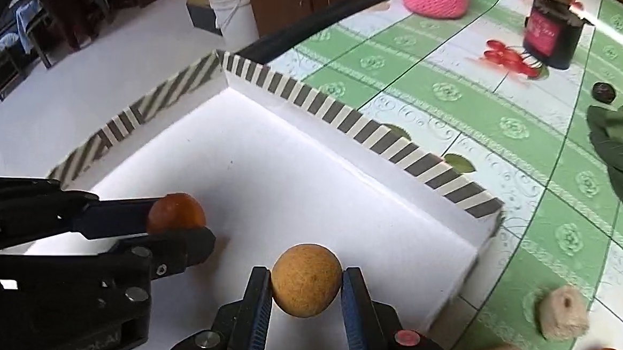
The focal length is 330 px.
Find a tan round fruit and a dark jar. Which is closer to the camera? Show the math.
Tan round fruit: at (306, 287), depth ≈ 10.9 cm
Dark jar: at (552, 25), depth ≈ 20.6 cm
Comparison: 10.9 < 20.6
Closer to the camera: tan round fruit
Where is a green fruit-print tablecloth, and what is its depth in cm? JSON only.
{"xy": [483, 124], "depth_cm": 19.9}
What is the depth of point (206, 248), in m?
0.154
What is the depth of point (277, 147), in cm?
20.7
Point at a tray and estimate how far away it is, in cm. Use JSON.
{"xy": [285, 167], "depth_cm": 19.7}
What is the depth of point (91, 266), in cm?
8.8
